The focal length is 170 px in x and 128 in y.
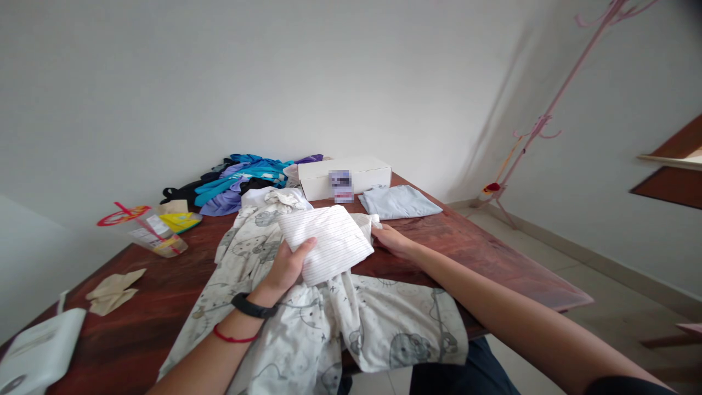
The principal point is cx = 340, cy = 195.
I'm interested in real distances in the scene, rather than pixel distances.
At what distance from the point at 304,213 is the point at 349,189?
30.1cm

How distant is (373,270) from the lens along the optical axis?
14.10 inches

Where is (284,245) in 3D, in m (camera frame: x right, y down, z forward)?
(-0.099, 0.118, 0.301)

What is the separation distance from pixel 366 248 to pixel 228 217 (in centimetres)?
55.2

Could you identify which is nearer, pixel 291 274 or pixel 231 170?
pixel 291 274

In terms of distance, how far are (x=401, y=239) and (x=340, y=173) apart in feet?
1.161

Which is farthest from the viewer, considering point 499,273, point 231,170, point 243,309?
point 231,170

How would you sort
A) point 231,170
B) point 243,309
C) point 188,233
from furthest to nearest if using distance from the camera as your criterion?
point 231,170, point 188,233, point 243,309

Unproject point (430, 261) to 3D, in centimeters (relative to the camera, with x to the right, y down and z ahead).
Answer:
(16.4, 15.9, 30.7)

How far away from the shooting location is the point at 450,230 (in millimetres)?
450

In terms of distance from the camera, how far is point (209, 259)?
44.8 cm

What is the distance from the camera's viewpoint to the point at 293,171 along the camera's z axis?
73.2 centimetres

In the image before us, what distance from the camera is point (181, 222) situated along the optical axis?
1.850 ft

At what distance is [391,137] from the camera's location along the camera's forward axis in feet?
3.573

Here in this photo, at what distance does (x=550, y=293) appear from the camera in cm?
29.2

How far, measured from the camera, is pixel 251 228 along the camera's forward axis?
1.410ft

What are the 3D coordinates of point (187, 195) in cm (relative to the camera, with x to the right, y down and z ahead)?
(-62.1, 0.2, 69.0)

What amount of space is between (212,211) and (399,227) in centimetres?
67.5

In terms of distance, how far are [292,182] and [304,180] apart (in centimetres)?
18.0

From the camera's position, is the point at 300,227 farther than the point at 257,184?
No

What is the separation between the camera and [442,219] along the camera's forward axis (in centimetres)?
49.7

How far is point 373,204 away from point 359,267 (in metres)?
0.248

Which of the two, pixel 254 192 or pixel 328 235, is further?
pixel 254 192
